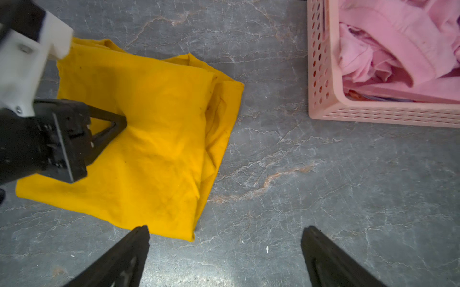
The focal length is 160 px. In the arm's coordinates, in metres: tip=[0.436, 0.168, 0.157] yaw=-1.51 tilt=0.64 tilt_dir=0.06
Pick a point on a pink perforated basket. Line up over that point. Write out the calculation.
Pink perforated basket: pixel (329, 106)
Where the gripper would land: (225, 197)
Gap right in the image ≈ 0.124 m
Gap up in the image ≈ 0.109 m
Image right, in the arm's axes = (cos(yaw), sin(yaw)) = (cos(-1.51), sin(-1.51)) = (0.061, -0.998)
Image up, in the arm's axes = (-sin(yaw), cos(yaw)) = (0.998, 0.061)
Move = gap right · image right + gap up · image up = 0.124 · (0.061, -0.998) + 0.109 · (0.998, 0.061) = (0.116, -0.117) m
Target = tip + move = (0.436, 0.168) + (0.116, -0.117) = (0.552, 0.051) m
Distance to move = √(0.116² + (-0.117)²) = 0.165 m
Lined up before moving (within 0.02 m)? 0.165 ≥ 0.02, so no
